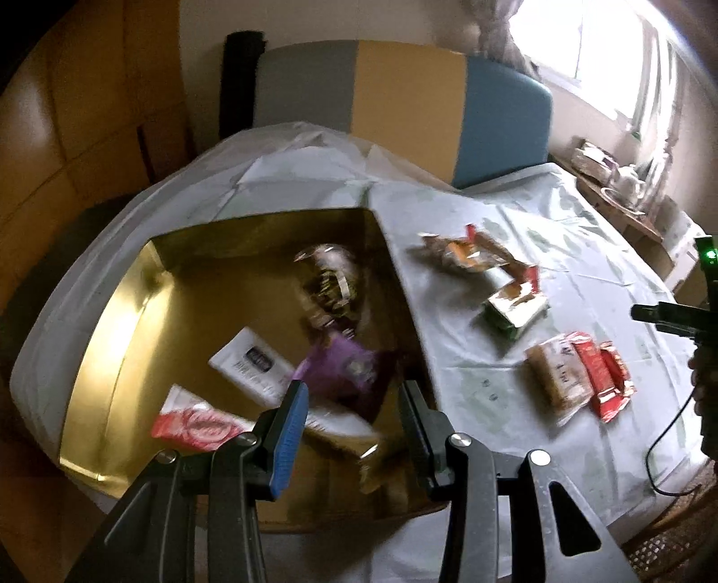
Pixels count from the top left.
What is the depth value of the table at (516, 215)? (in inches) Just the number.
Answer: 17
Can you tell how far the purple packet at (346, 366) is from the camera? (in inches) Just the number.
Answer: 7
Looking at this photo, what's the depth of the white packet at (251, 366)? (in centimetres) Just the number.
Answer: 21
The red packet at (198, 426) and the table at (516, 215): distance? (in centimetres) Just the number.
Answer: 55
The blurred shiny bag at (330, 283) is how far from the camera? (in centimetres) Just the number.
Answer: 23
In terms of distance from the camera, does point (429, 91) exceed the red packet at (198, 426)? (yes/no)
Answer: Yes
